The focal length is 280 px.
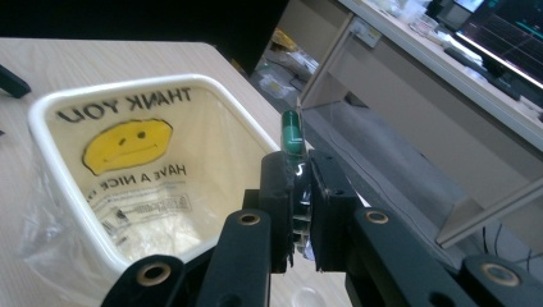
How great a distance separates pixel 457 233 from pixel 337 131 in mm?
877

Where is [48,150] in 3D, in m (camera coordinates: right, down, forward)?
(-0.135, -0.002, 0.167)

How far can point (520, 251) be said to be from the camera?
1.761 m

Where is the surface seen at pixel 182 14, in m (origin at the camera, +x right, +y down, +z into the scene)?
(-0.382, -0.599, 1.195)

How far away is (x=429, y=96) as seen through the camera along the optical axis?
1.348m

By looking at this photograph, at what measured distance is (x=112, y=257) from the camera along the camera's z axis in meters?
0.140

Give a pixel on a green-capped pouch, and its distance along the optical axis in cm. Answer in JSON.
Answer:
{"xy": [292, 136], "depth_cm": 12.0}

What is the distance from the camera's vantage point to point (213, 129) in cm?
29.7

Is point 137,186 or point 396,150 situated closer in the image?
point 137,186

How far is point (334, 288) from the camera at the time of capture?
13.86 inches

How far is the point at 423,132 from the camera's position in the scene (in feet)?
4.669

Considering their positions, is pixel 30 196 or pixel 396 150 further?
pixel 396 150

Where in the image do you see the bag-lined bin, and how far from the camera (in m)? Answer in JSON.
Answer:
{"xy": [60, 104], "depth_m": 0.197}

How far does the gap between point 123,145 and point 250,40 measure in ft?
4.212

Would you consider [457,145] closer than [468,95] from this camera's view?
No

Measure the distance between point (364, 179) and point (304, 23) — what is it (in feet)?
3.265

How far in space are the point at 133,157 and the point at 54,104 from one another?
10.2cm

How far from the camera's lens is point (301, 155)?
4.24 inches

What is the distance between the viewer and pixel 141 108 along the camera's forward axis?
0.827ft
